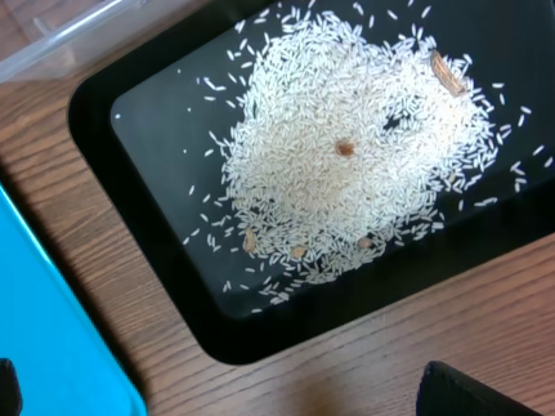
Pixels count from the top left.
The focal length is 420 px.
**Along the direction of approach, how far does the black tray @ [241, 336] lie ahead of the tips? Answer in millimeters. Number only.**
158

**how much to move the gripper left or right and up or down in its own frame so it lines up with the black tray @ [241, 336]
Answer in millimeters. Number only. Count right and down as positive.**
16, 114

